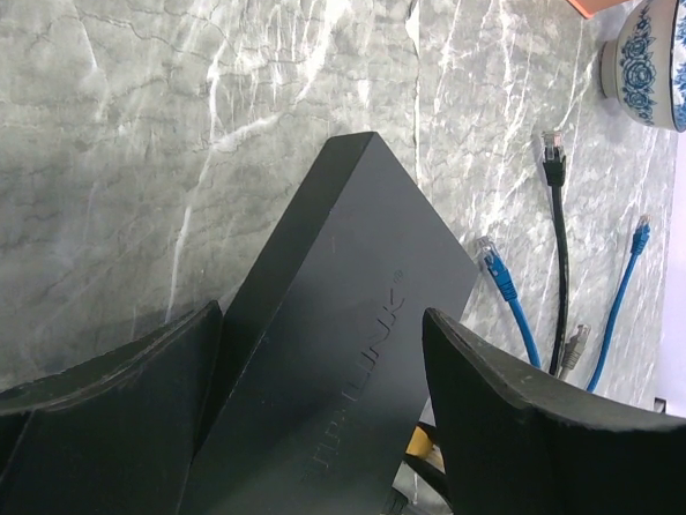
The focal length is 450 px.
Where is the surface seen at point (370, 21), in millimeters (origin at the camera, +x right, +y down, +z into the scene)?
(12, -101, 193)

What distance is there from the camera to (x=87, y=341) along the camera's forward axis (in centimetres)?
12.6

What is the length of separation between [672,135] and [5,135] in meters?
0.73

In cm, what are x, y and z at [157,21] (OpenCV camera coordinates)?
(-5.5, -7.0, 13.2)

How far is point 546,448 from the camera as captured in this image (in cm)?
6.2

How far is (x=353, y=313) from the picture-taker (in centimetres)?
16.3

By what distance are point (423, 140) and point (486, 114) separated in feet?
0.21

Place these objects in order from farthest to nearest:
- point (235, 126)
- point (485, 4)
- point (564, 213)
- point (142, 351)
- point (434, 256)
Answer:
1. point (564, 213)
2. point (485, 4)
3. point (434, 256)
4. point (235, 126)
5. point (142, 351)

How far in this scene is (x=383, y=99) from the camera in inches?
7.99

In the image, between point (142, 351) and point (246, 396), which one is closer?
point (142, 351)

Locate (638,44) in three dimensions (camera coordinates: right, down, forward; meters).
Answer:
(0.224, -0.162, 0.344)

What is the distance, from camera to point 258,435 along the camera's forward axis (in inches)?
5.41

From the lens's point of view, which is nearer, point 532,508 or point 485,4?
point 532,508

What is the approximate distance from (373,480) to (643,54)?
361 millimetres

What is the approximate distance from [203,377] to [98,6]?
107 millimetres

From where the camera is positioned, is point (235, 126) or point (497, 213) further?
point (497, 213)

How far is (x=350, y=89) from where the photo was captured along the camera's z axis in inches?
7.41

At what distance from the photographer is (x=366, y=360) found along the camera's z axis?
171mm

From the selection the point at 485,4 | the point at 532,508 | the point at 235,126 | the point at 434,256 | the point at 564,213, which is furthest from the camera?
the point at 564,213

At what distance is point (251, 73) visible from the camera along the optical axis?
0.15 meters

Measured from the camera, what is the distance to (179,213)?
0.465ft

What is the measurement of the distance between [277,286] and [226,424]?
4.4cm

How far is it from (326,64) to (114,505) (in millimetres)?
159
